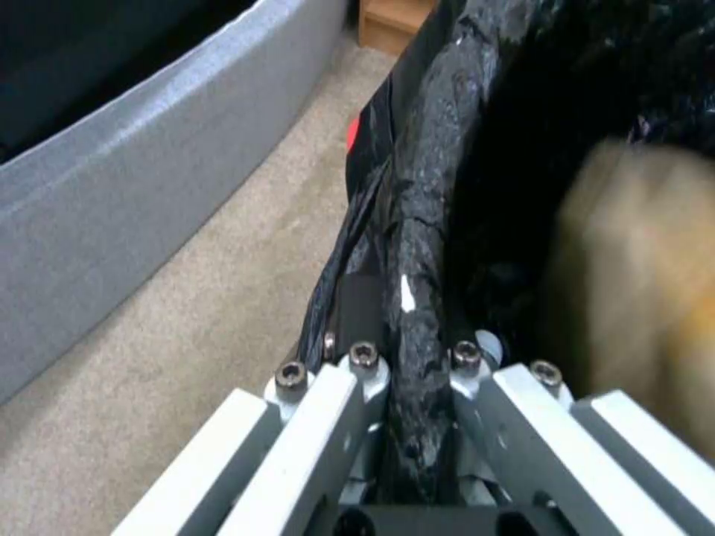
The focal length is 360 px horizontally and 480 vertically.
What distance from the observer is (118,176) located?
0.42m

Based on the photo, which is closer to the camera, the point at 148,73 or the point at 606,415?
the point at 606,415

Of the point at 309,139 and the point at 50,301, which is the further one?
the point at 309,139

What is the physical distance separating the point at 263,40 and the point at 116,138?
9.32 inches

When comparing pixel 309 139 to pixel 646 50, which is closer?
pixel 646 50

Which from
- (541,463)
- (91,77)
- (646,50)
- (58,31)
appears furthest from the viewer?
(91,77)

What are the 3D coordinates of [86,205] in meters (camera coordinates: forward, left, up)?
(0.399, 0.301, 0.052)

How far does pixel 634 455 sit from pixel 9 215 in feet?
1.57

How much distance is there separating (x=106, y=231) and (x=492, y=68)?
466 millimetres

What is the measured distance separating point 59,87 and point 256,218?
0.897 feet

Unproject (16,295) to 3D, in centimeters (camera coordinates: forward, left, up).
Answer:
(37.7, 35.8, -2.2)

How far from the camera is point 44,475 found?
390 millimetres

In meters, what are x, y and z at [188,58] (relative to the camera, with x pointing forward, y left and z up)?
(0.469, 0.220, 0.204)

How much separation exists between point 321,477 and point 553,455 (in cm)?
4.3

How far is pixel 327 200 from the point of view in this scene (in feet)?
2.02

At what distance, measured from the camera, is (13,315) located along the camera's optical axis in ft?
1.26

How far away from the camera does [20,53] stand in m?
0.33

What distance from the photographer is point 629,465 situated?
70 millimetres

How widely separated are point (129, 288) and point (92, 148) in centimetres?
15.9

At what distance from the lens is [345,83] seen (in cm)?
78.4

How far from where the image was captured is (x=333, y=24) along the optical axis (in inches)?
29.89

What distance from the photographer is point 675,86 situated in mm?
152

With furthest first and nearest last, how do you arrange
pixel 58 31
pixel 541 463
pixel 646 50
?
pixel 58 31 → pixel 646 50 → pixel 541 463
